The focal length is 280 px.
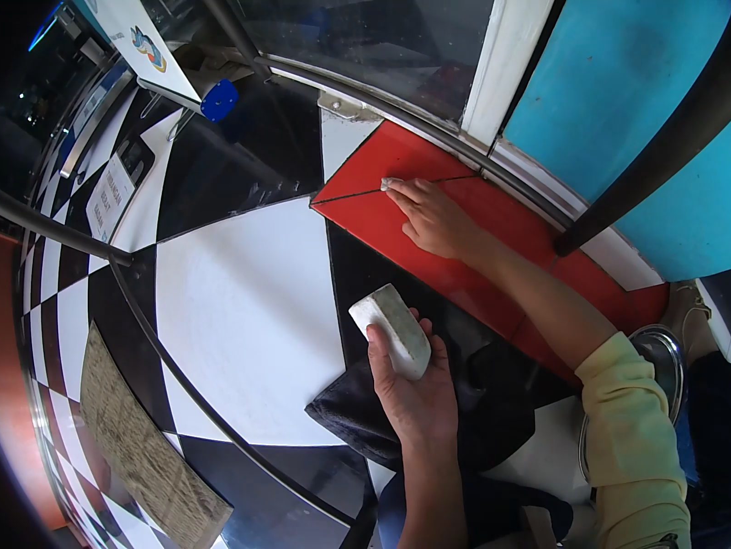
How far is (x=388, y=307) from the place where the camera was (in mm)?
257

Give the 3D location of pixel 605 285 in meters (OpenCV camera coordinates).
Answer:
(0.433, 0.020, 0.373)

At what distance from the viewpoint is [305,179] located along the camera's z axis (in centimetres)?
77.9

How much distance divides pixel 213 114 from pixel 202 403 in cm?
56.0

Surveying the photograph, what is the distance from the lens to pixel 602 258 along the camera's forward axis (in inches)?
13.39

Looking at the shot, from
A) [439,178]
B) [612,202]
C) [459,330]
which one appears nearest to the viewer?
[612,202]

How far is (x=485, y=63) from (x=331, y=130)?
0.31 meters

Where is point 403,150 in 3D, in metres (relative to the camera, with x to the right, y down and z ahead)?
(0.060, -0.210, 0.441)

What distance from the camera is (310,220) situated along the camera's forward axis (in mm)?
441

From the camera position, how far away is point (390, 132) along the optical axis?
1.470ft

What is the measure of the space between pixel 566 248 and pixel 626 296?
0.19 metres

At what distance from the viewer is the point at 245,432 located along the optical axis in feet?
1.30

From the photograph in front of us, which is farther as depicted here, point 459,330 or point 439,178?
point 439,178

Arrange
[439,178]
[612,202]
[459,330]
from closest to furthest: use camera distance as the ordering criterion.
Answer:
[612,202] < [459,330] < [439,178]

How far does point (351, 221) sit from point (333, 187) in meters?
0.07

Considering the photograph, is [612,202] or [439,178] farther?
[439,178]

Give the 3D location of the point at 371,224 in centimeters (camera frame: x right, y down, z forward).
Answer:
(0.9, -7.5, 42.1)

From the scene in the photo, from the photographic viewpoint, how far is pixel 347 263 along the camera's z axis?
0.42 m

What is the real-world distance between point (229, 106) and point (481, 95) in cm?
53.3

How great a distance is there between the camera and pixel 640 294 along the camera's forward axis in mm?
315

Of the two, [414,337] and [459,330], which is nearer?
[414,337]

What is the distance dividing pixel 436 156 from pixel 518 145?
160 mm

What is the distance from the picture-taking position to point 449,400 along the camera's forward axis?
248 millimetres
